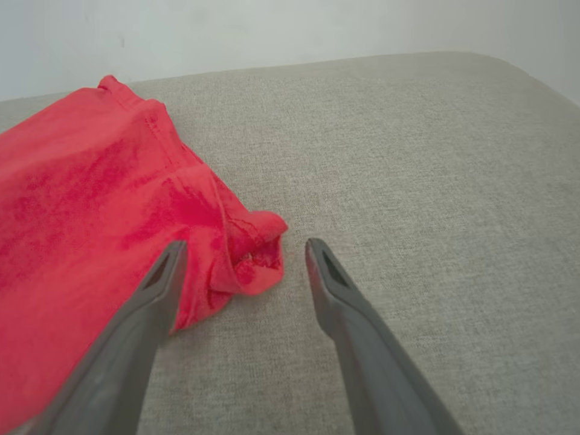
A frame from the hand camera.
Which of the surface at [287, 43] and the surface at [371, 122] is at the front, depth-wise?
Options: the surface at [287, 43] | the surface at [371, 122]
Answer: the surface at [371, 122]
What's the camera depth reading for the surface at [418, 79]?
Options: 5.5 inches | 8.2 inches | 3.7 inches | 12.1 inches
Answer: 12.1 inches
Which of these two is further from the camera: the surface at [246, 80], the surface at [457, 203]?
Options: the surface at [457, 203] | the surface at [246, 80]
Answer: the surface at [246, 80]
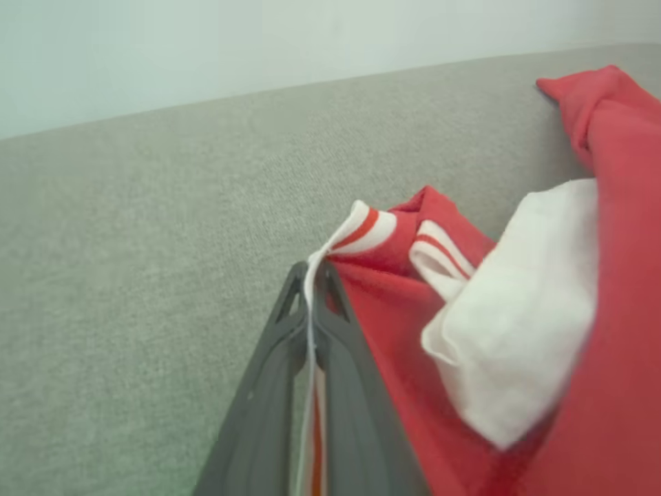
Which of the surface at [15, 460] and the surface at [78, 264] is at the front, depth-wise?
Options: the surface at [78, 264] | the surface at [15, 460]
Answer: the surface at [15, 460]
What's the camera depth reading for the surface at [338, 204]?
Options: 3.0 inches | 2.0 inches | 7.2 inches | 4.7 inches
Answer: 7.2 inches
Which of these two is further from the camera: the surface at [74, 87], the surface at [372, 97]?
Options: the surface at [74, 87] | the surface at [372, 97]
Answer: the surface at [74, 87]
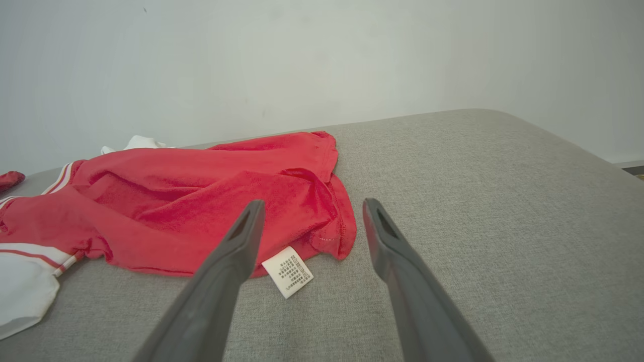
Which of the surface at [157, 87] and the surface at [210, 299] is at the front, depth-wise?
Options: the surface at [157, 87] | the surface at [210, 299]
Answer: the surface at [210, 299]
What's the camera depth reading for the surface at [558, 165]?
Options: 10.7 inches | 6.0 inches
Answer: 10.7 inches
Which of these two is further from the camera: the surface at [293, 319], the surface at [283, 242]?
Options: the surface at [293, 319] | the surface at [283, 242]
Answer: the surface at [283, 242]
